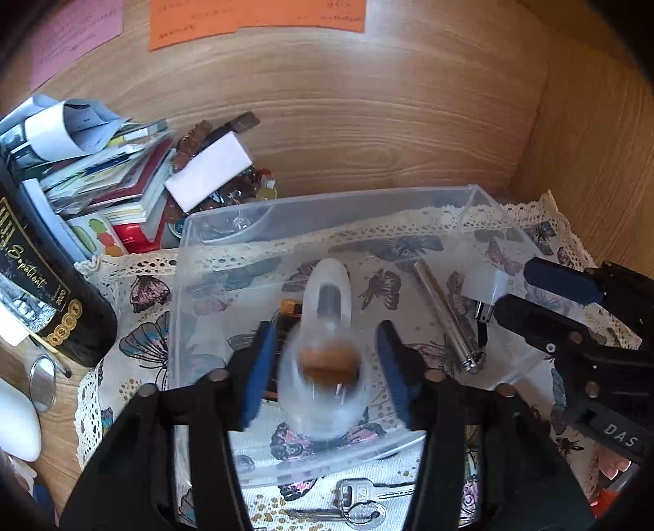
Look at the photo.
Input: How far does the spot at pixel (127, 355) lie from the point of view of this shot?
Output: 13.9 centimetres.
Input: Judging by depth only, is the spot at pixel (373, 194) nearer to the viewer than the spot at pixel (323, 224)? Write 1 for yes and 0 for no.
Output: 1
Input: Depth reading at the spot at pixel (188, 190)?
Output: 17.5 centimetres.
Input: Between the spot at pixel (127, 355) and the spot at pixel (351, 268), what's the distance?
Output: 20.6 centimetres.
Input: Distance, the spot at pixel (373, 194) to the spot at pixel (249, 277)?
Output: 12.3 centimetres.
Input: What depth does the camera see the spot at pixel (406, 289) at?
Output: 21.1 centimetres.
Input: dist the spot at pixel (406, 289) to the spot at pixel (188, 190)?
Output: 20.2 centimetres.
